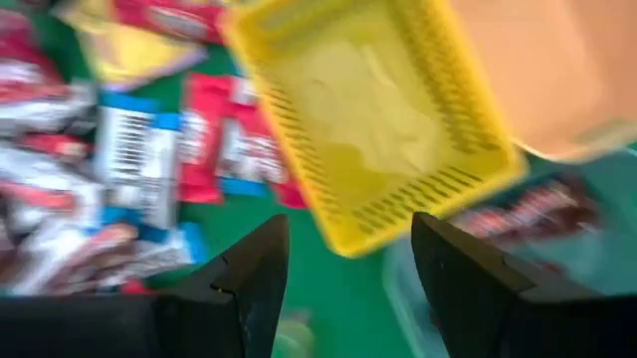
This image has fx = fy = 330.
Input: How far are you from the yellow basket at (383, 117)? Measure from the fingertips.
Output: about 0.140 m
